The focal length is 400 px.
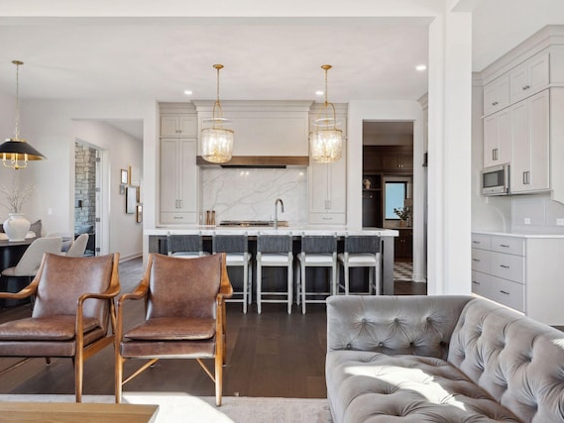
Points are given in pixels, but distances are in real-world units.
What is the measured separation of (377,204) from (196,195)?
215 inches

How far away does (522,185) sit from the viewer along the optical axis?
14.9ft

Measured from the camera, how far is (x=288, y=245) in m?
4.37

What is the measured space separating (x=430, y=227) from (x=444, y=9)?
5.17 ft

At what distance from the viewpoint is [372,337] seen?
204 cm

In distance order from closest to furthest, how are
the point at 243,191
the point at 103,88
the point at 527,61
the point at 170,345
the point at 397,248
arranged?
the point at 170,345, the point at 527,61, the point at 103,88, the point at 243,191, the point at 397,248

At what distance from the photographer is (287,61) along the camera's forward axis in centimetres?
493

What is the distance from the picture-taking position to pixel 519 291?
409 centimetres

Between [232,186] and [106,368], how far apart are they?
4.57m

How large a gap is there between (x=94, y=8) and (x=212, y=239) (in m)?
2.55

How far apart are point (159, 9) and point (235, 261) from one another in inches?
100

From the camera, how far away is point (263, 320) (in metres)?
4.15

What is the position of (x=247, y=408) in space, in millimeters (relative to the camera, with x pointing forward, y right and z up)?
(2256, -197, -1118)

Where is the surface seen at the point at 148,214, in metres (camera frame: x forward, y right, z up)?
(6.65, -2.24, -0.05)

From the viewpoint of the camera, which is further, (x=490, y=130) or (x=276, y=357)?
(x=490, y=130)

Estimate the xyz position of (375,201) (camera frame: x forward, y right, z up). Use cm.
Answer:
(1063, 248, 26)

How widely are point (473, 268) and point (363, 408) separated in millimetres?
4256

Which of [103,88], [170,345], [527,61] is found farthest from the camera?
[103,88]

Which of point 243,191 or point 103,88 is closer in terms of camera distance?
point 103,88

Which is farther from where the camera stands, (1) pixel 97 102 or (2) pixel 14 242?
(1) pixel 97 102

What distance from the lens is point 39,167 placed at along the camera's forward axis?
6627mm

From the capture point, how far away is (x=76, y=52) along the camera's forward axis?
15.4 feet

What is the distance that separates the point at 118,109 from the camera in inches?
262
